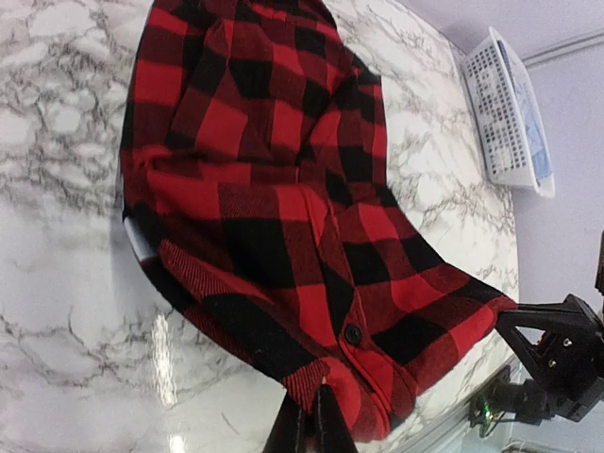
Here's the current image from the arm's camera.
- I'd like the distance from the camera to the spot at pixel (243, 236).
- 18.1 cm
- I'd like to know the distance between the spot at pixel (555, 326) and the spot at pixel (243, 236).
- 23.3 cm
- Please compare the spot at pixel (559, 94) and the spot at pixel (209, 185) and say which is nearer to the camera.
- the spot at pixel (209, 185)
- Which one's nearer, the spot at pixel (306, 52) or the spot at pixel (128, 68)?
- the spot at pixel (128, 68)
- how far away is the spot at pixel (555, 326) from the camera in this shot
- 18.3 cm
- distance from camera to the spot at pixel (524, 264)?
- 64.8 cm
